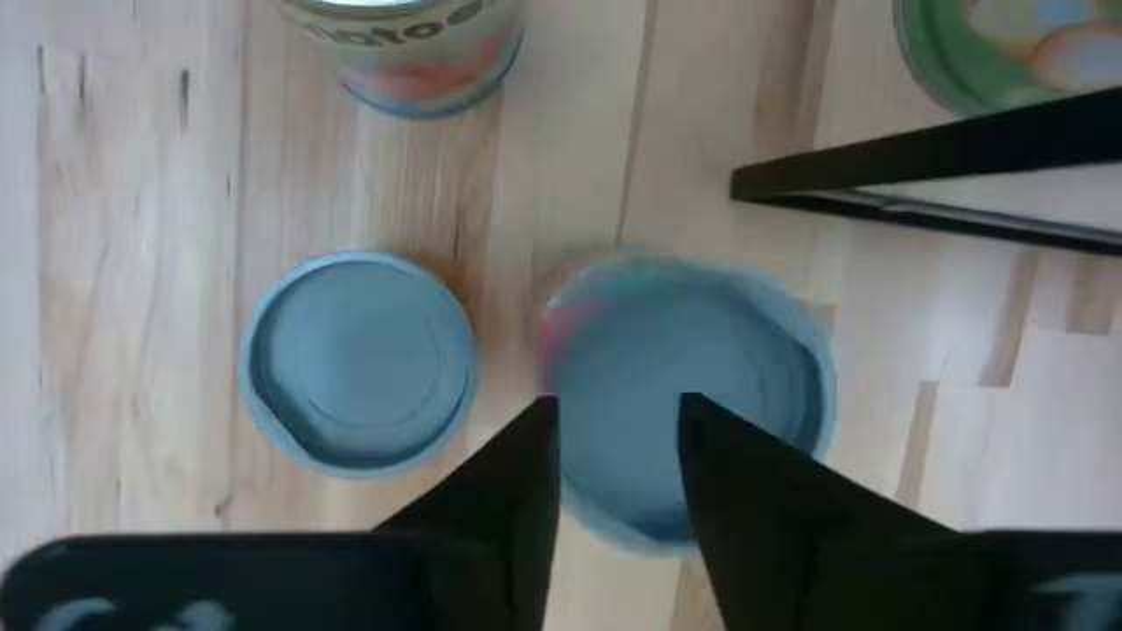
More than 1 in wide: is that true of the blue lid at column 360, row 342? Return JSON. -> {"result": true}
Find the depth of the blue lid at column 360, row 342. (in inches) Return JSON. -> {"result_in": 6.4}
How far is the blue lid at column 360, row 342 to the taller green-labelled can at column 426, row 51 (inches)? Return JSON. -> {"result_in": 3.3}
